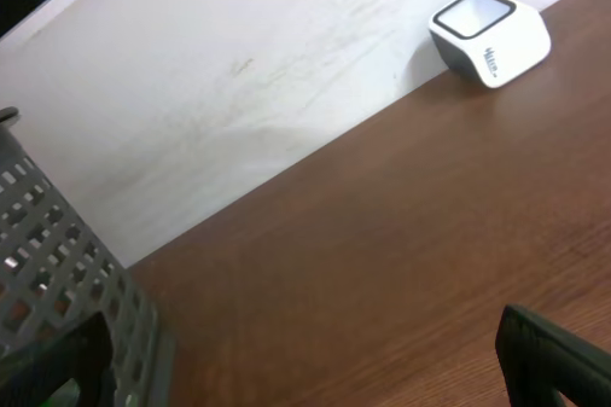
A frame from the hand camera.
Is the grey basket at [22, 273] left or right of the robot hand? left
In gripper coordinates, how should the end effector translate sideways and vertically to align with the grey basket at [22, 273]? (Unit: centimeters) 20.1 left; 10.2 down
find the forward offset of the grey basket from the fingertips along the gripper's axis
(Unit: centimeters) 15.0
